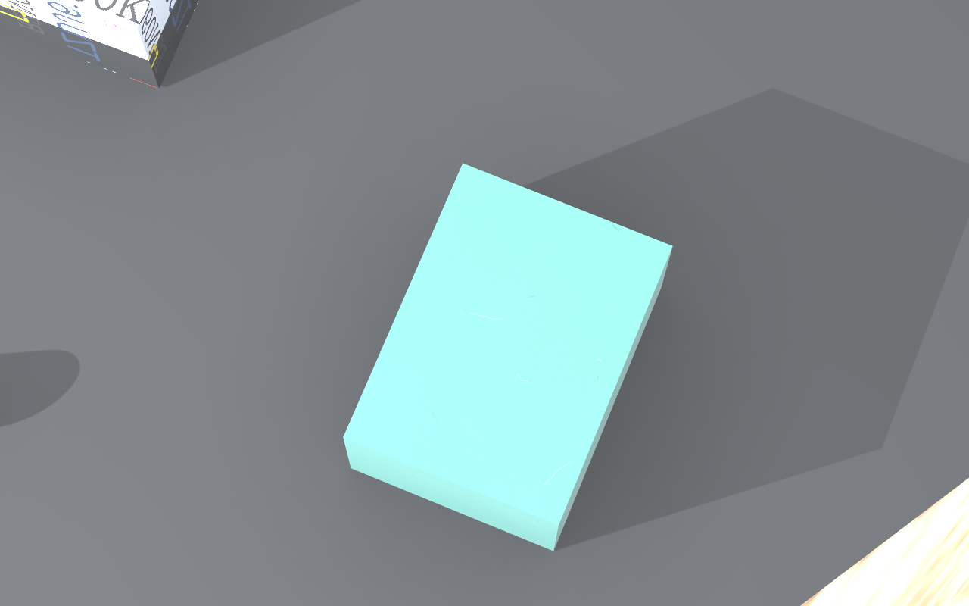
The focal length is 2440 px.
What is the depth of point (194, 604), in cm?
53.1
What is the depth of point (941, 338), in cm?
54.7
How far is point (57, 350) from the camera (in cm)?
54.5
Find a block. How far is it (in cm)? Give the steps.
Pixel: (506, 356)
Endpoints: (443, 505), (566, 204)
Span in the image = sqrt((566 - 443)^2 + (505 - 204)^2) = 325 px
True span: about 7.0 cm
Depth = focal length * true span / span in the image = 2440 * 7.0 / 325 = 52.6 cm
